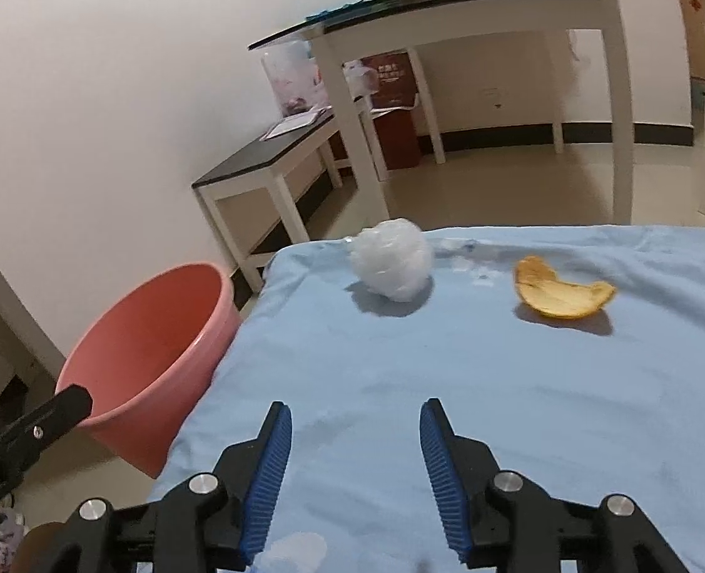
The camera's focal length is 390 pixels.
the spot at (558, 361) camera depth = 20.8 cm.
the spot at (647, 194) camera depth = 114.1 cm.
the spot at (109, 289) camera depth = 84.2 cm.
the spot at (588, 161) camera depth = 145.1 cm.
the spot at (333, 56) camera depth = 71.3 cm.
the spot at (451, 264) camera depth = 30.8 cm.
